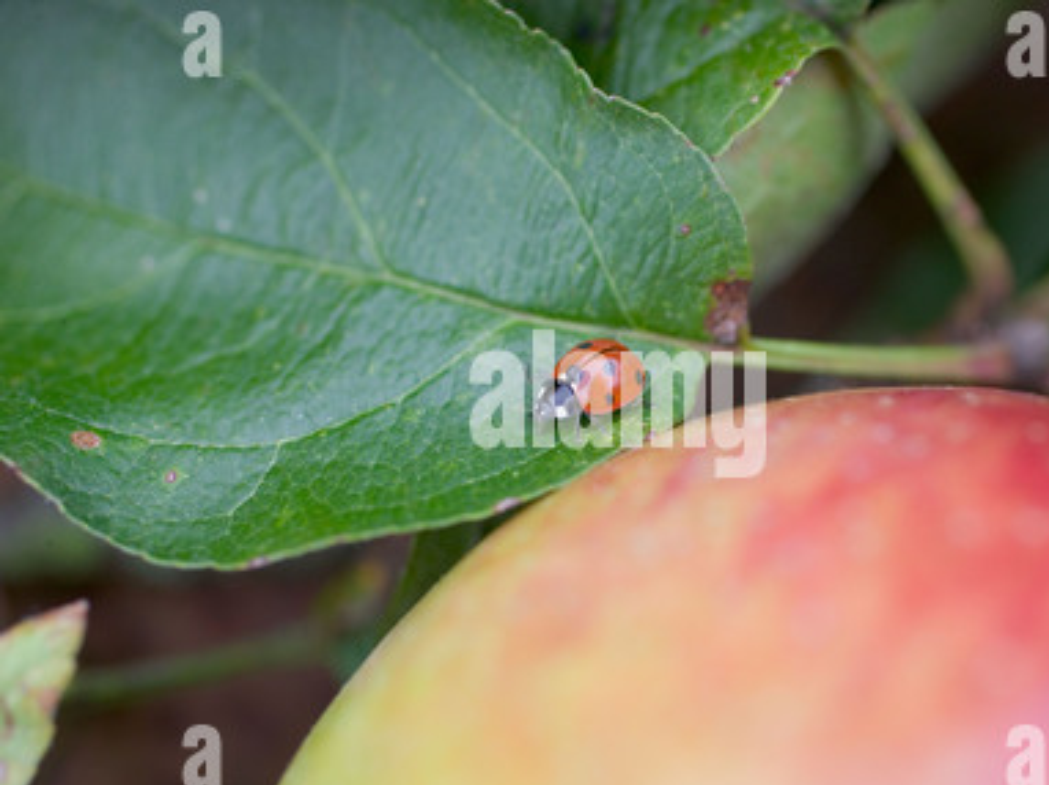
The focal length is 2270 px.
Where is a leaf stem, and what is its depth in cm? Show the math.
Location: (943, 196)
Opposite edges: (855, 39), (1000, 306)
Size in the image = sqrt((1000 - 855)**2 + (306 - 39)**2) = 304 px
Real size ~ 1.8 cm
Distance = focal length * real size / size in the image = 2270 * 1.8 / 304 = 13.4 cm
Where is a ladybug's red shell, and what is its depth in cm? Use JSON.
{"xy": [602, 374], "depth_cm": 11.3}
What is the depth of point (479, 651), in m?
0.103
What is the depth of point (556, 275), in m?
0.117
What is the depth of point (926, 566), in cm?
9.9
